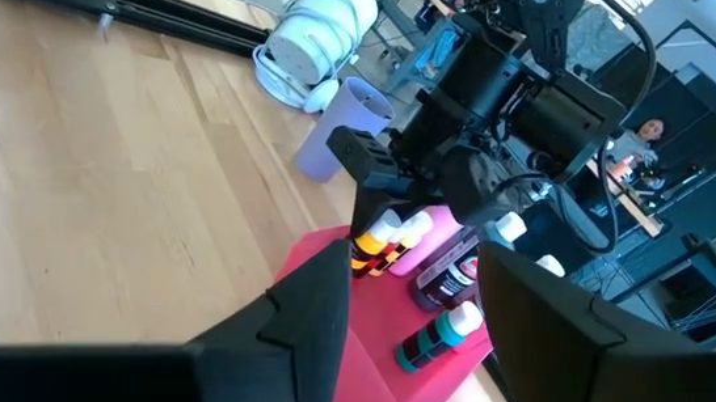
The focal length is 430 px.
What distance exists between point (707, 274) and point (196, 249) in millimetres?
3169

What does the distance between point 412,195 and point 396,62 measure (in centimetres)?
345.6

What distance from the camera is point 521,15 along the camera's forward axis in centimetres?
29.1

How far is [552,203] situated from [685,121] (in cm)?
146.8

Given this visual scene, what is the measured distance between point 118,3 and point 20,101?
0.711ft

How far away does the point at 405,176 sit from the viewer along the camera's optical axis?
0.351 m

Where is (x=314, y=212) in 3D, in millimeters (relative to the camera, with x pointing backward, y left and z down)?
(-530, 53, 14)

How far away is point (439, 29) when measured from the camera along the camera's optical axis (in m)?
3.367

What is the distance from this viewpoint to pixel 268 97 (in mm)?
640

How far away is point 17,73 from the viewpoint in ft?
1.288

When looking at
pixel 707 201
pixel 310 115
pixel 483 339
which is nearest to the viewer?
pixel 483 339

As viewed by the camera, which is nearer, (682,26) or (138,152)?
(138,152)

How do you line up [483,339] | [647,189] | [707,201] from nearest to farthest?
[483,339]
[647,189]
[707,201]

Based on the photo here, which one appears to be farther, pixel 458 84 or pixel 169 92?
pixel 169 92

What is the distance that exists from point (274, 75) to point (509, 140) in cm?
42.1

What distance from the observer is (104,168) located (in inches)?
15.19

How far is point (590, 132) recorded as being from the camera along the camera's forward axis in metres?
0.306

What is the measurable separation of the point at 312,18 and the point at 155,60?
21.2 cm

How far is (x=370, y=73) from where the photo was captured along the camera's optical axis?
352.1 cm

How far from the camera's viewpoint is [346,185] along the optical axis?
618mm

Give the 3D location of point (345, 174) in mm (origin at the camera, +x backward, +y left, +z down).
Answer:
(-635, 18, -40)

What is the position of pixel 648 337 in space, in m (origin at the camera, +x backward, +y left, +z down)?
(-0.059, -0.042, 0.020)

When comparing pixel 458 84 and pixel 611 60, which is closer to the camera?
pixel 458 84
